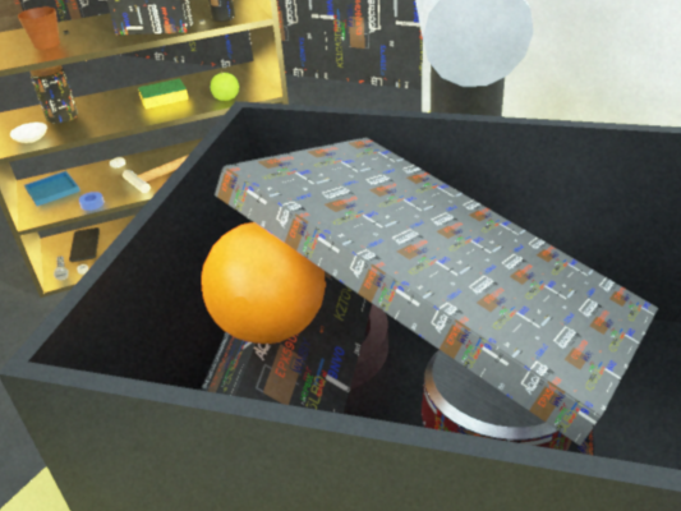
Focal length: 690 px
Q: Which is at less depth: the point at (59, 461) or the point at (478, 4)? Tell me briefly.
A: The point at (59, 461), I think.
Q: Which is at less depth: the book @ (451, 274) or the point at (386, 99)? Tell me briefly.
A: The book @ (451, 274), I think.
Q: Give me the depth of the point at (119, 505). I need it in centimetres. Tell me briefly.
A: The point at (119, 505) sits about 37.4 centimeters away.
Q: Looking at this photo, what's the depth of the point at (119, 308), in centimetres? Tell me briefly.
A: Around 40.3 centimeters.
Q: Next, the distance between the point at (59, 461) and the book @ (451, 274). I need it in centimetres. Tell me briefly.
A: Estimated: 22.8 centimeters.
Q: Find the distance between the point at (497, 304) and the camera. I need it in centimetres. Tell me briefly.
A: The point at (497, 304) sits about 35.6 centimeters away.
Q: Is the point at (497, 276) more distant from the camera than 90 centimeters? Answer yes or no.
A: no
